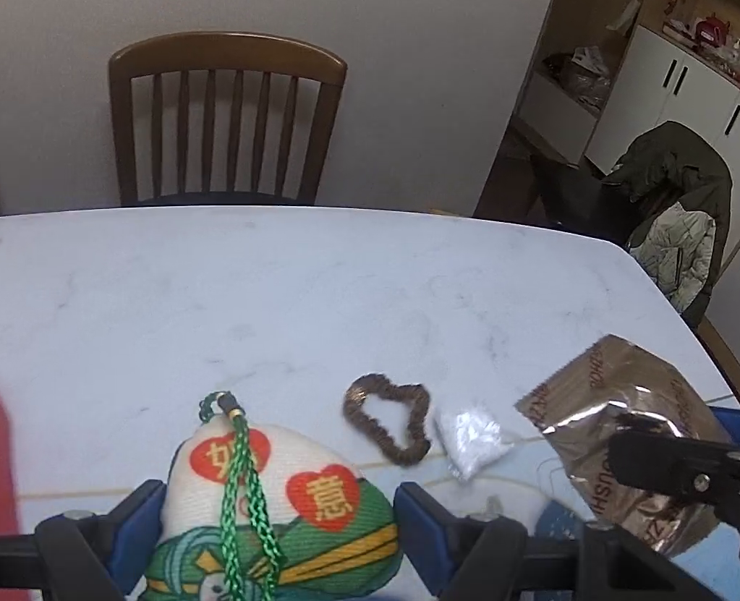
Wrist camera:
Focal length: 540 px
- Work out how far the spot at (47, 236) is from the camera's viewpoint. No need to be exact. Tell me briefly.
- Close to 44 cm.
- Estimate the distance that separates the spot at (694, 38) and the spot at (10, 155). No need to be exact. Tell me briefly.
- Roughly 277 cm in a straight line.
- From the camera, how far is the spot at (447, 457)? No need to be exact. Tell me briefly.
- Approximately 38 cm.
